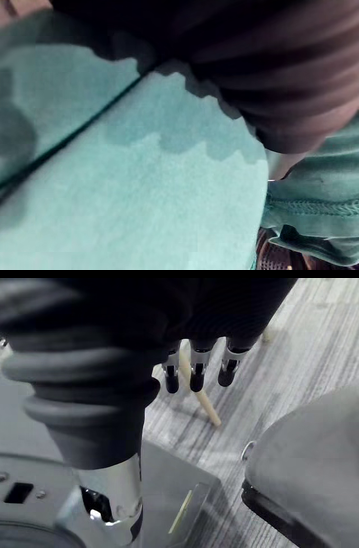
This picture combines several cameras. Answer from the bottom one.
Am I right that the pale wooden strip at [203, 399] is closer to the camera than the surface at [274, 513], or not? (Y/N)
N.

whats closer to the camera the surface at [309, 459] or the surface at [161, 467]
The surface at [309, 459].

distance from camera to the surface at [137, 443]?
7 centimetres.

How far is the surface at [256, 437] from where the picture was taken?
48 centimetres.

